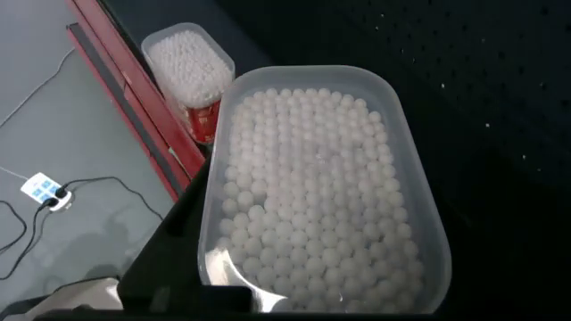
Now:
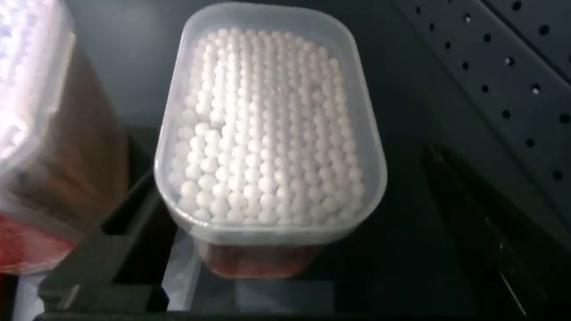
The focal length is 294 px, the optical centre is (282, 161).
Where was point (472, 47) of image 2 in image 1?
out of view
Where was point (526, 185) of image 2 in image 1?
[391, 58]
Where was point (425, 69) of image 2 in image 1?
[333, 16]
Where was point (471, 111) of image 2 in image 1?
[361, 31]
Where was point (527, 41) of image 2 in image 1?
out of view
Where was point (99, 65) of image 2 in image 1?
hidden
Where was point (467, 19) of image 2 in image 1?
out of view
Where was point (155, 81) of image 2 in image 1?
hidden
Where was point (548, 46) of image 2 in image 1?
out of view
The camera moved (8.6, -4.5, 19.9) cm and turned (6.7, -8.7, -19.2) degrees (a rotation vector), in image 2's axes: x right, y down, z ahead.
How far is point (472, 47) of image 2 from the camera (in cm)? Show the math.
Same point in image 1: out of view, so can't triangulate
Estimated depth ~ 21.9 cm
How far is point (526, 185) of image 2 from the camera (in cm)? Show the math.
Same point in image 1: (391, 58)
Lens distortion: small
With the camera's turn undone = (391, 58) rotated by (-6.7, 8.7, 19.2) degrees = (465, 139)
Disparity in x = 465 - 526 = -61 px
Pixels from centre = 465 - 282 = 183 px
Depth = (focal length * move right - pixels from centre * move ahead) / disparity = (294 * 8.6 - 183 * 19.9) / (-61) = (2528.4 - 3641.7) / (-61) = -1113.3 / (-61) = 18.3 cm
